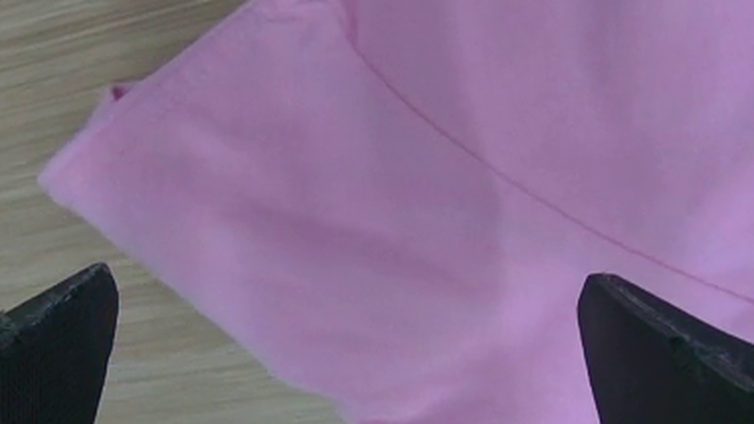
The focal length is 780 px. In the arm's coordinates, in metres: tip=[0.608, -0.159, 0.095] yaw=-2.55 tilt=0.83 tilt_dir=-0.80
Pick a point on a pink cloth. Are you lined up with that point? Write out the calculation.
Pink cloth: pixel (661, 30)
Where the gripper would land if it went straight down: (406, 240)
Offset right in the image ≈ 0.068 m
Offset up in the image ≈ 0.056 m
Image right, in the arm's axes = (cos(yaw), sin(yaw)) = (cos(-2.55), sin(-2.55)) = (-0.830, -0.558)
Image up, in the arm's axes = (-sin(yaw), cos(yaw)) = (0.558, -0.830)
Move = offset right × image right + offset up × image up = 0.068 × (-0.830, -0.558) + 0.056 × (0.558, -0.830) = (-0.025, -0.084) m
Goal = tip + move = (0.608, -0.159) + (-0.025, -0.084) = (0.583, -0.243) m
Distance to move = √((-0.025)² + (-0.084)²) = 0.088 m
Lined up (within 0.02 m)? 0.088 ≥ 0.02, so no
